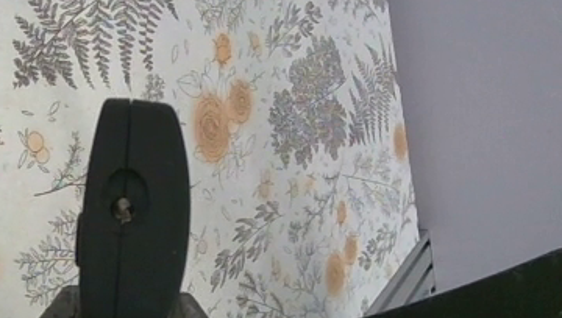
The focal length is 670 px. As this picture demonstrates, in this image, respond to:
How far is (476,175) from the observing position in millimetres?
794

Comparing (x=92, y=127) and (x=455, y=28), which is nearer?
(x=92, y=127)

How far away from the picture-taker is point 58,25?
1.060 feet

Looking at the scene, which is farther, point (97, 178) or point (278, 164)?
point (278, 164)

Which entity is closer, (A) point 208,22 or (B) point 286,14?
(A) point 208,22

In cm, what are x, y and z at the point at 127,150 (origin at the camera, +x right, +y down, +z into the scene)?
(-2.0, -0.1, 8.4)

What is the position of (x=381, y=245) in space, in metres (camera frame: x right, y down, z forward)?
(0.098, 0.088, 0.703)

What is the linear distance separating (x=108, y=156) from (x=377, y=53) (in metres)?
0.649

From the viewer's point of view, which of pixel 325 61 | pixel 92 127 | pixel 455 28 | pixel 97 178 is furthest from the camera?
pixel 455 28

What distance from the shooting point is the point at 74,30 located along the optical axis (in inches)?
13.08

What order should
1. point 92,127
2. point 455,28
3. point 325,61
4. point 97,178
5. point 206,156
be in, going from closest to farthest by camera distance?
1. point 97,178
2. point 92,127
3. point 206,156
4. point 325,61
5. point 455,28

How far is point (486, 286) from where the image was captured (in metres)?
0.164

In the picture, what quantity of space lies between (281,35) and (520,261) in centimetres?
43.1

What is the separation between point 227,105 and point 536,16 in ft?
1.301

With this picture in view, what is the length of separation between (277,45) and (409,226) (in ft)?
1.100

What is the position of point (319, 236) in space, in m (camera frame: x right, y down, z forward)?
(0.030, 0.065, 0.576)

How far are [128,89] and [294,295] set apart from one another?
0.778ft

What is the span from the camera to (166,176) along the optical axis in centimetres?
8.5

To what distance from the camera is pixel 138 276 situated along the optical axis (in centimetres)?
8.3

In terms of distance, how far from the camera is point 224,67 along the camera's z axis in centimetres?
45.8

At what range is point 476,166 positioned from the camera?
792 mm

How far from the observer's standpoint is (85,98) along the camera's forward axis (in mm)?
336
